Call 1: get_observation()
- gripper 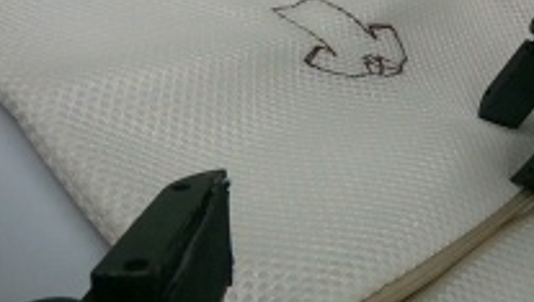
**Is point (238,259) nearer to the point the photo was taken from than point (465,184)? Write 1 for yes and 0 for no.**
1

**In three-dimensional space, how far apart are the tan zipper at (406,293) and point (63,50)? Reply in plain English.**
Best guess: 6.3 inches.

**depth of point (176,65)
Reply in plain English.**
About 9.3 inches from the camera.

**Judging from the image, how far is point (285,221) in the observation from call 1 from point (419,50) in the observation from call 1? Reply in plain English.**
Around 5.3 inches.

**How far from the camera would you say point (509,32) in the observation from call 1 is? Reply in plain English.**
Its depth is about 11.8 inches.

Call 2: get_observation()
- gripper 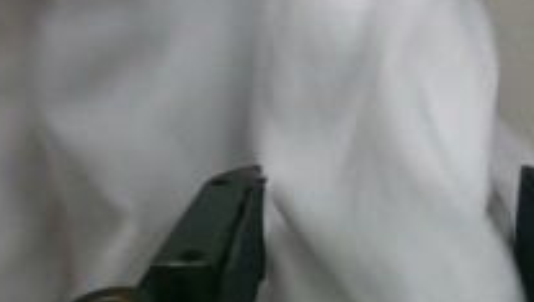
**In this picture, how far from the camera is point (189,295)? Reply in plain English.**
It's about 2.8 inches away.

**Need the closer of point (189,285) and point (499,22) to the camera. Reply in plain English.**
Point (189,285) is the nearer one.

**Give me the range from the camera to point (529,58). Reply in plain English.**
It's 7.1 inches away.

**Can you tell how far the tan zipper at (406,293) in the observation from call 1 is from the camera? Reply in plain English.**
It's about 6.8 inches away.

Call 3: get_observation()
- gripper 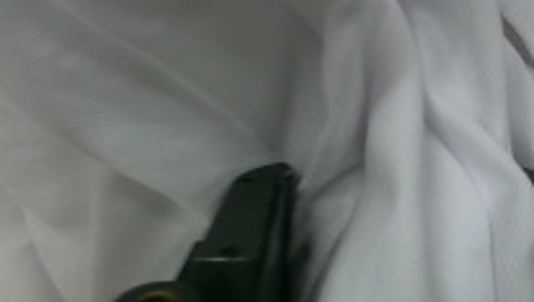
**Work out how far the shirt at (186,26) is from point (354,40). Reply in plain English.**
approx 1.2 inches

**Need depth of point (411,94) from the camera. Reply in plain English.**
Its depth is about 3.5 inches.

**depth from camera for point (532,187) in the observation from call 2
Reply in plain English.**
It's roughly 3.5 inches from the lens.

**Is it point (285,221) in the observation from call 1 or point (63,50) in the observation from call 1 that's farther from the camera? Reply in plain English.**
point (63,50) in the observation from call 1

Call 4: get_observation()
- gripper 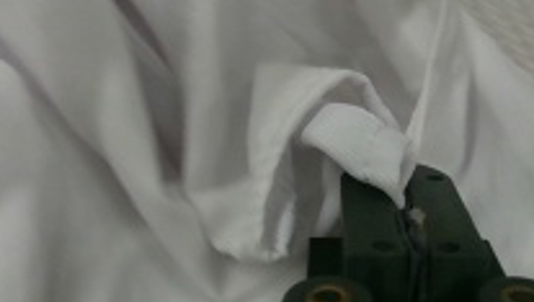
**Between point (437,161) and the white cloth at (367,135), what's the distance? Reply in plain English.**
Roughly 1.1 inches in a straight line.

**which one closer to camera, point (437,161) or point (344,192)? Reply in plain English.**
Point (344,192), I think.

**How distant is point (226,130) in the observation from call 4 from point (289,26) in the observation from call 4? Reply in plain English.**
Straight line: 1.2 inches.

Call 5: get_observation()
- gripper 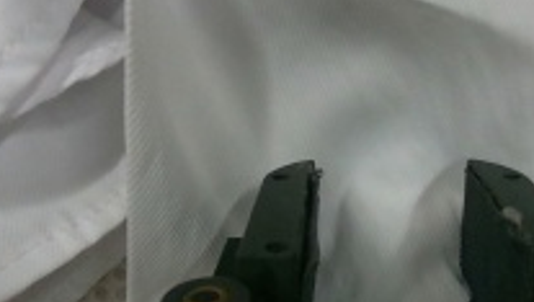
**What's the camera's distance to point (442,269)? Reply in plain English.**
About 3.9 inches.

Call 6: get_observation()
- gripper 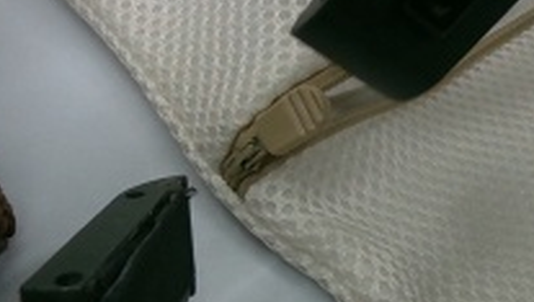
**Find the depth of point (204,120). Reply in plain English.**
Around 5.5 inches.

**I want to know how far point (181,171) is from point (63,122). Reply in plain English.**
I'd say 1.3 inches.

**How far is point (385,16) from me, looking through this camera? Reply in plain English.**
Its depth is about 3.5 inches.

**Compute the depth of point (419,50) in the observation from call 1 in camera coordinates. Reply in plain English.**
Estimated at 10.9 inches.

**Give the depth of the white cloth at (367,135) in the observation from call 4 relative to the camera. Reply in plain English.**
The camera is 4.1 inches from the white cloth at (367,135) in the observation from call 4.

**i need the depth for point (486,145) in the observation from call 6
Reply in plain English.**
Roughly 5.4 inches.

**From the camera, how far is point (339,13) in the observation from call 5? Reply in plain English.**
It's 4.4 inches away.

